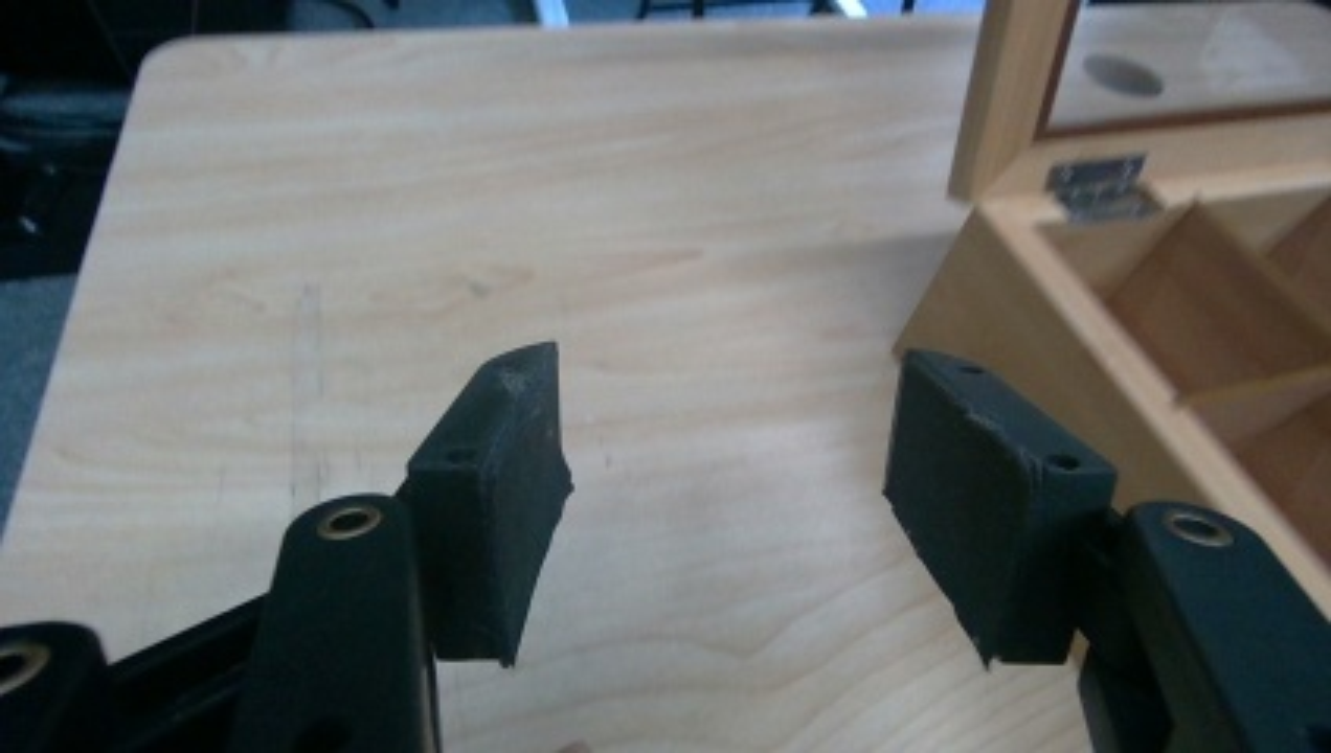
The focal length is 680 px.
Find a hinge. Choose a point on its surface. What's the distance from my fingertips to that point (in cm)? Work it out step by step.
Where the fingertips would meet: pixel (723, 422), depth ≈ 11.4 cm
Hinge: pixel (1103, 186), depth ≈ 22.0 cm
Forward = object depth - fingertip depth = 22.0 - 11.4 = 10.6 cm
Right of the fingertips ≈ 13.3 cm
Down from the fingertips ≈ -6.9 cm
Total distance = √(forward² + right² + down²) = √(10.6² + 13.3² + (-6.9)²) = 18.4 cm
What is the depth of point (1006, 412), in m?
0.083
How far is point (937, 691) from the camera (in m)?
0.194
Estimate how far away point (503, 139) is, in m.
0.325
